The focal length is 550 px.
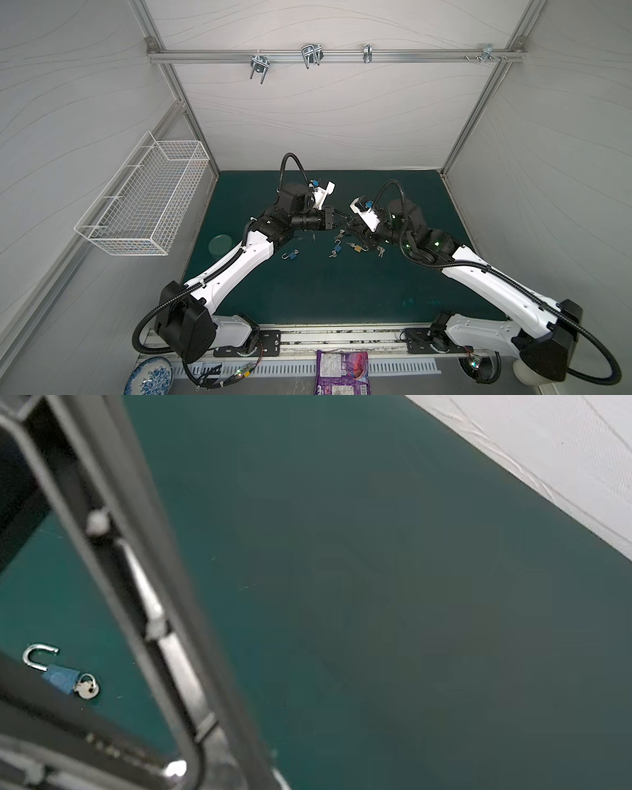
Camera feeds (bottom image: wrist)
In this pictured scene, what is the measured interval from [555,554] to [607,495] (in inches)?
2.88

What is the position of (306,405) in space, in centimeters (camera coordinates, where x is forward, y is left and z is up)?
(62.6, 1.5, 19.3)

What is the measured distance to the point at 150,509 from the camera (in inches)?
2.90

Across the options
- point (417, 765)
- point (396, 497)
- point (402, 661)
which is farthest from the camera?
point (396, 497)

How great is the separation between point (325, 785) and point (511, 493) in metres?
0.353

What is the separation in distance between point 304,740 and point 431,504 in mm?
270

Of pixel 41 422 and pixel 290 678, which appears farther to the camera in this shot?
pixel 290 678

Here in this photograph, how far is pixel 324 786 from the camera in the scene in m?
0.384

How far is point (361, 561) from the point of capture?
1.669ft

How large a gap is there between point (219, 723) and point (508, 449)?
60.4cm

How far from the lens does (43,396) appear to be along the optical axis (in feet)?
0.208

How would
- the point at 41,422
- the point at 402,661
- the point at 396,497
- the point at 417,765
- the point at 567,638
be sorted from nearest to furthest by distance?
the point at 41,422
the point at 417,765
the point at 402,661
the point at 567,638
the point at 396,497

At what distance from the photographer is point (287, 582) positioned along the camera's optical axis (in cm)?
47.7

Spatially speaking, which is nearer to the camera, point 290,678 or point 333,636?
point 290,678

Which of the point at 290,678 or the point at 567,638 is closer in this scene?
the point at 290,678

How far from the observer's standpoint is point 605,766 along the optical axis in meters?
0.441

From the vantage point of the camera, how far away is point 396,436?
2.032 feet

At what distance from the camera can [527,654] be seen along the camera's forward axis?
0.486 metres

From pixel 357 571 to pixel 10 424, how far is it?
1.455 feet

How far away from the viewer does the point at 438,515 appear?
561 millimetres

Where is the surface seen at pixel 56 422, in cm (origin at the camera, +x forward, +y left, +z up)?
(6.7, 3.4, 2.1)

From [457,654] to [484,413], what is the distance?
274mm

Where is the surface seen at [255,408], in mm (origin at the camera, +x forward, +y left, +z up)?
(608, 69, 188)
